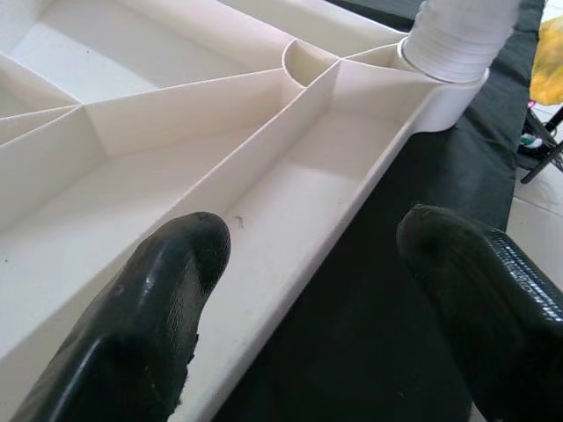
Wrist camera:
Q: The point at (426, 287) and the point at (456, 168): distance (centimetres)?
A: 18.7 centimetres.
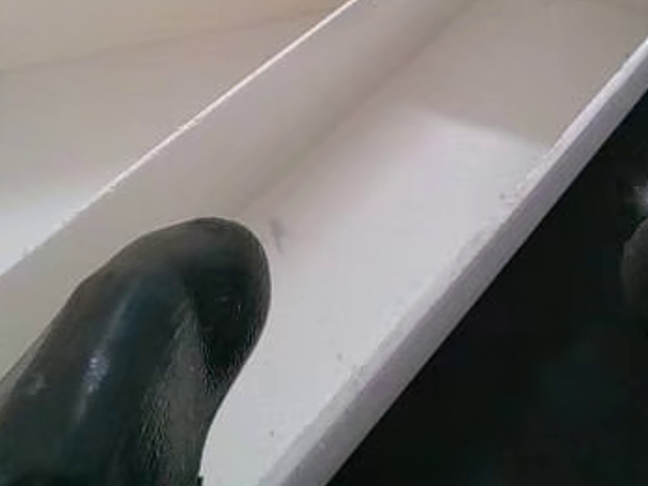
Q: The point at (129, 334) and the point at (116, 378): distance (centimetres)?
A: 0.5 centimetres.
